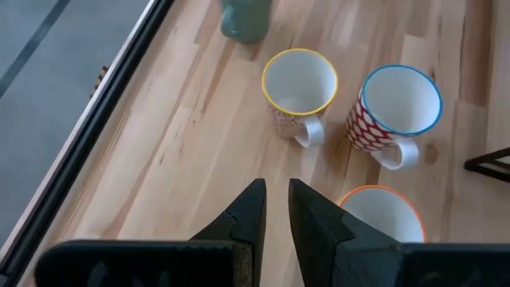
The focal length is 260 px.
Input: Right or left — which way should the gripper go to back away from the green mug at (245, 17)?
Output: right
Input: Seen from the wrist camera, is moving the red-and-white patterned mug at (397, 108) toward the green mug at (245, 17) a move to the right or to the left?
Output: left
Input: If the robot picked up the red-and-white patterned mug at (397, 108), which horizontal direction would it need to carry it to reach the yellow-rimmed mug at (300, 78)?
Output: left
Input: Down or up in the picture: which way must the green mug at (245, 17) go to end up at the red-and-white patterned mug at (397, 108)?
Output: down
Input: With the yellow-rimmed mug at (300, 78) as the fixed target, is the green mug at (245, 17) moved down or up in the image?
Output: down
